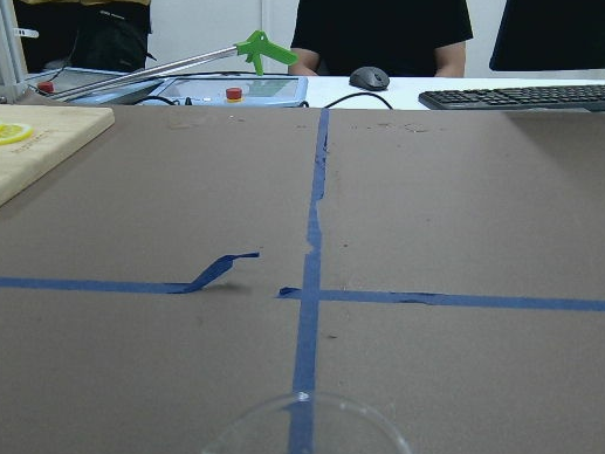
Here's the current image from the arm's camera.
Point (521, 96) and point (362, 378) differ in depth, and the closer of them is point (362, 378).
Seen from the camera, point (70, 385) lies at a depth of 0.24 m.
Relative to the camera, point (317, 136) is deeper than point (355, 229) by 0.19 m.
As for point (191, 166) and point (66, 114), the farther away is point (66, 114).
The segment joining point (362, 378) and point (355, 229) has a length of 0.15 m.
